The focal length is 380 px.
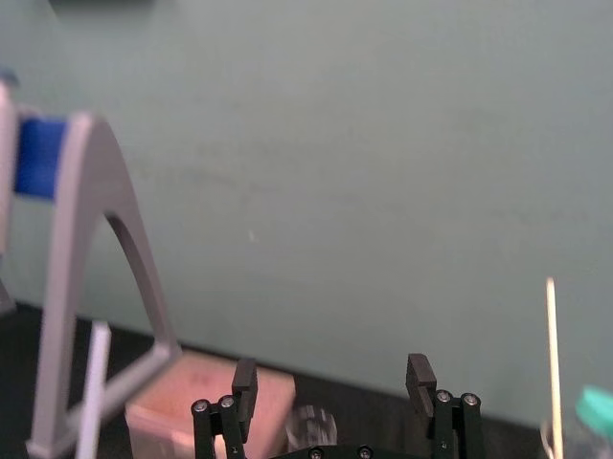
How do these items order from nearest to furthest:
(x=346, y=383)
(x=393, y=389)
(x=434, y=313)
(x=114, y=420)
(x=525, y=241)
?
(x=114, y=420) → (x=346, y=383) → (x=525, y=241) → (x=434, y=313) → (x=393, y=389)

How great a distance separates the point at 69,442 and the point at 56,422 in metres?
0.03

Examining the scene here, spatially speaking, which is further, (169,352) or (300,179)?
(300,179)

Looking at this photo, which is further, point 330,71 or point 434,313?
point 434,313

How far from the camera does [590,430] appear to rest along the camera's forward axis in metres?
0.24

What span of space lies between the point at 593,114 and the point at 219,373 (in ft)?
1.91

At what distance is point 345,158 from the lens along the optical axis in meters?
0.63

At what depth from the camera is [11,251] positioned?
897 mm

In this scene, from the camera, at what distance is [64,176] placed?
28.8 cm

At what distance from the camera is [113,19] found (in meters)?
0.68

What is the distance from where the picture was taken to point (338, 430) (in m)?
0.35

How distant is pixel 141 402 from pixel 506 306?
557 mm

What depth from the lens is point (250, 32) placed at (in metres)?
0.62

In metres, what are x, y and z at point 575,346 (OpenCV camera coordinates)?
(0.426, 0.179, 0.601)

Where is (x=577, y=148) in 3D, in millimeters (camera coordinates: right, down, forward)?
(378, -123, 530)

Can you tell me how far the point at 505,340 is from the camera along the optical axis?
633 millimetres

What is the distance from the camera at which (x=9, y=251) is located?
89.8 centimetres

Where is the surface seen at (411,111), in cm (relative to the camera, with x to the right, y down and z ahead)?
(15.6, -19.2, 58.1)

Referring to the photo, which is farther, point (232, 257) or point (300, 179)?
point (232, 257)

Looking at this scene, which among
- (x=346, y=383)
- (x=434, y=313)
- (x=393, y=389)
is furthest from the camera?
(x=393, y=389)

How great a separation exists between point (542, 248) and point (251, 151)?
502mm

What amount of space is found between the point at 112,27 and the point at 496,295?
824mm
